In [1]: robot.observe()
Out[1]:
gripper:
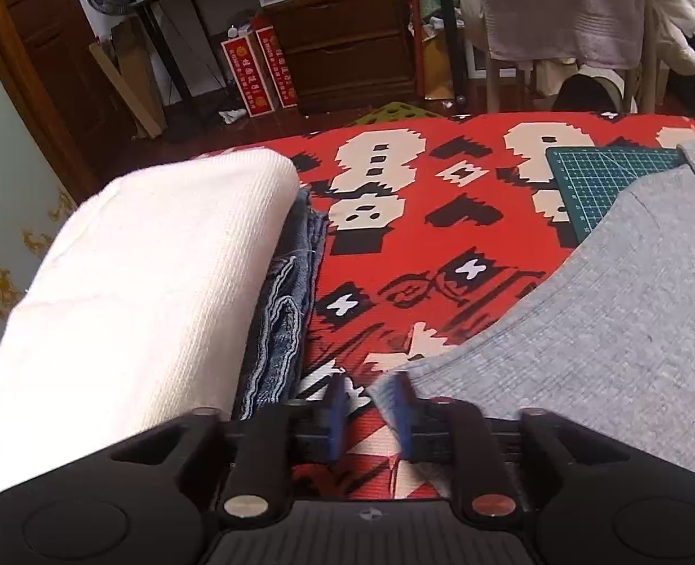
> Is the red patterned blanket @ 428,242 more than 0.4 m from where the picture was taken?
no
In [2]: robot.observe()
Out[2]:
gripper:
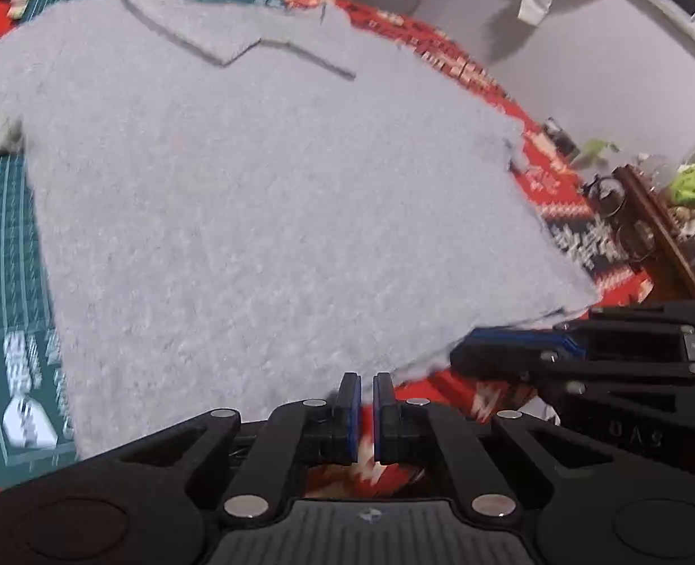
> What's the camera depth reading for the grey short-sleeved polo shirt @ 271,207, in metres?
0.222 m
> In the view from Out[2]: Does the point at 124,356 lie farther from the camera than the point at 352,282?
no
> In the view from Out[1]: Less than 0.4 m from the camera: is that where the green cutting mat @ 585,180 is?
yes
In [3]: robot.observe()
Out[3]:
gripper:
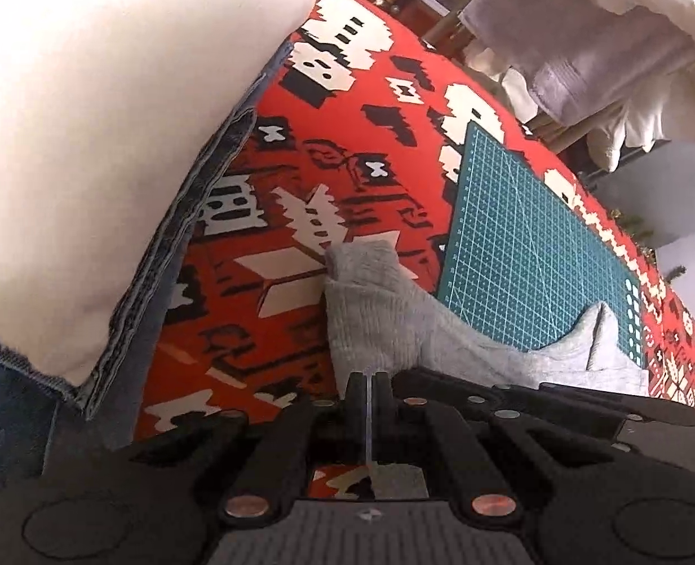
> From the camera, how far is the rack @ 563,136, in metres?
0.714 m
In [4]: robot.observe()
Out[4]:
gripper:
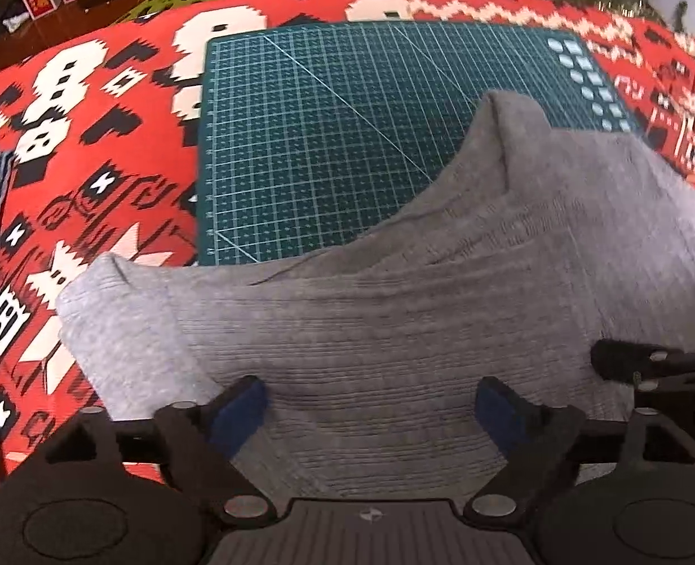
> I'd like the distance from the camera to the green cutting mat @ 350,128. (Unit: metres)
0.224 m
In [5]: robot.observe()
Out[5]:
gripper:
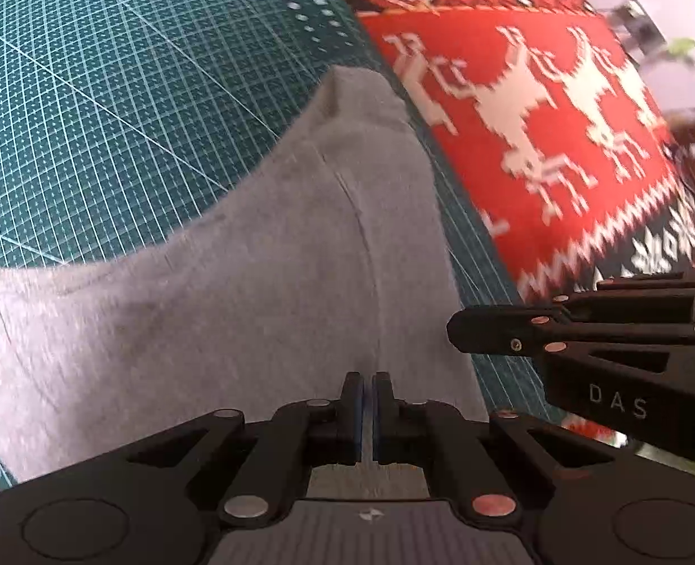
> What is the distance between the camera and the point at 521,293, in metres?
0.234 m
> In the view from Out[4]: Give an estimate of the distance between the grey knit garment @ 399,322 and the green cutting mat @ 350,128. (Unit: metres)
0.116 m
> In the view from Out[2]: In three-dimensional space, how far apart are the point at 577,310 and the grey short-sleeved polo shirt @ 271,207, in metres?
0.254 m
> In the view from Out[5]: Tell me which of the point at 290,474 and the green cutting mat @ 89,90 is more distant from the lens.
the green cutting mat @ 89,90
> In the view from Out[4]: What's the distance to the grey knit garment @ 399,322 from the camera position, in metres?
0.172 m
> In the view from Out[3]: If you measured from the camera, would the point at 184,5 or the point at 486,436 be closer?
the point at 486,436
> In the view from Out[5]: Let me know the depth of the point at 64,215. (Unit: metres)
0.164 m
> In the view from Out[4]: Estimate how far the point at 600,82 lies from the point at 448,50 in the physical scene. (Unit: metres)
0.124 m
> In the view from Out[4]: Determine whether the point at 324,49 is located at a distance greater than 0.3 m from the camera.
no
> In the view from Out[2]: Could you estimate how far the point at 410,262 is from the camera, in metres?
0.246 m
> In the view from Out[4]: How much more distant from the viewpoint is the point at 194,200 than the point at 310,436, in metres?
0.054 m
